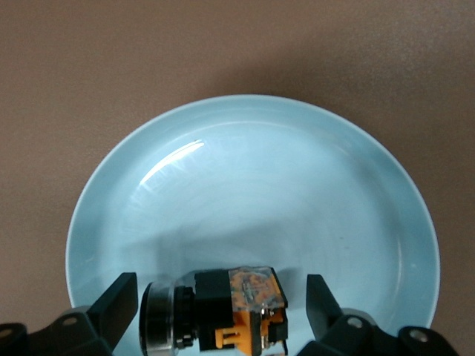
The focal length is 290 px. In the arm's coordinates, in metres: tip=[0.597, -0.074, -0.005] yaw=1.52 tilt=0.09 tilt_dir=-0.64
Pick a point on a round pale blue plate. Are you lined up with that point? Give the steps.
Round pale blue plate: at (228, 182)
Spot straight below the gripper: (221, 289)
Offset right in the image ≈ 0.006 m
Offset up in the image ≈ 0.063 m
Image right, in the arm's axes = (cos(yaw), sin(yaw)) = (cos(1.52), sin(1.52)) = (0.051, 0.999)
Image up, in the arm's axes = (-sin(yaw), cos(yaw)) = (-0.999, 0.051)
Move = offset right * image right + offset up * image up = 0.006 * (0.051, 0.999) + 0.063 * (-0.999, 0.051) = (-0.063, 0.009) m
Target = tip + move = (0.597, -0.074) + (-0.063, 0.009) = (0.534, -0.065) m
Length of the move = sqrt((-0.063)^2 + 0.009^2) = 0.064 m
Lined up (within 0.02 m)? 0.064 >= 0.02, so no
